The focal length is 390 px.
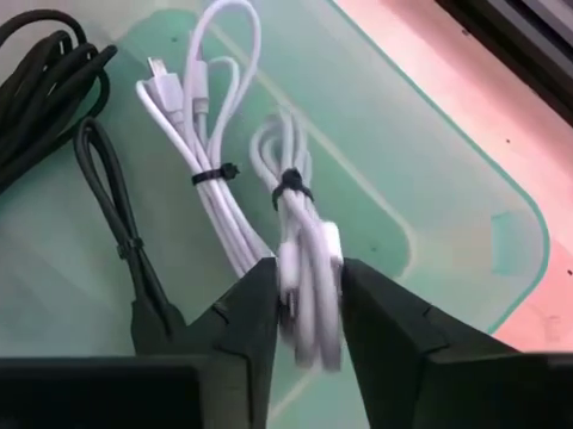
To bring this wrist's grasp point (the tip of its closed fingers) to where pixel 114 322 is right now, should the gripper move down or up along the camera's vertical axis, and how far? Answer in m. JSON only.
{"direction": "down", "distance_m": 0.027}

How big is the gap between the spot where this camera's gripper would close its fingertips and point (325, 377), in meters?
0.08

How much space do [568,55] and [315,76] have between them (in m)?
0.12

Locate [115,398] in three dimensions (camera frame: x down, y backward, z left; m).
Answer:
(0.017, -0.036, 0.016)

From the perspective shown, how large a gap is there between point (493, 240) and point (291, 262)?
130mm

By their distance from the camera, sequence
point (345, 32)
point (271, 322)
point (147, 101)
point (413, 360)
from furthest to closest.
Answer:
point (345, 32) > point (147, 101) > point (271, 322) > point (413, 360)

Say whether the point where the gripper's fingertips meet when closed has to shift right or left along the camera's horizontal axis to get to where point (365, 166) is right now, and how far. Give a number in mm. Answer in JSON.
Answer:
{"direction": "right", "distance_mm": 29}

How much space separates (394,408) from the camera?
0.231ft

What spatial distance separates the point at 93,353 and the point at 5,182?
76 mm

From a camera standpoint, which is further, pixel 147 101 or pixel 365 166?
pixel 365 166

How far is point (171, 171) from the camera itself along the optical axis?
0.17m

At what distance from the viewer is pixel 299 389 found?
0.547 ft

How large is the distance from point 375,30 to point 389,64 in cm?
1.9

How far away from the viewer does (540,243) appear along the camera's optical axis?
190mm

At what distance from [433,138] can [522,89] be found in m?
0.06

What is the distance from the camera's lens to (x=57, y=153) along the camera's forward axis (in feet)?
0.54

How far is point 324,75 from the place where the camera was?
7.28 inches

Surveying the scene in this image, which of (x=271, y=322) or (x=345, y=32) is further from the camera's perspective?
(x=345, y=32)

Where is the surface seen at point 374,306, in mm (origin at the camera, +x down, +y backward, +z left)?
(18, -78, -17)

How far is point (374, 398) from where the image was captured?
80mm

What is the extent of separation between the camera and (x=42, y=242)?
159mm

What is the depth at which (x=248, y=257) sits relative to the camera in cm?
13.7

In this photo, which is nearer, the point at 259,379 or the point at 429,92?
the point at 259,379

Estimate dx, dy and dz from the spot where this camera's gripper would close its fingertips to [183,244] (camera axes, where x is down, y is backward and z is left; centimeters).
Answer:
(-0.5, -5.7, 5.3)

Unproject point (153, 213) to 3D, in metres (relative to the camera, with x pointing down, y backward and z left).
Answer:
(0.000, -0.166, 0.057)

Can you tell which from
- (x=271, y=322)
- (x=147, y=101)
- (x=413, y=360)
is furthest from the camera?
(x=147, y=101)

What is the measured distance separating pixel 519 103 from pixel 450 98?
3.8cm
